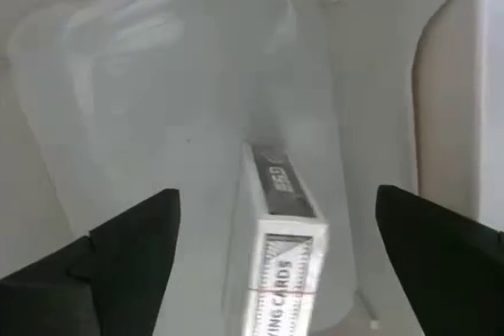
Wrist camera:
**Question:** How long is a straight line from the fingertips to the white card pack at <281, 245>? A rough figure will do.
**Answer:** 1 inch

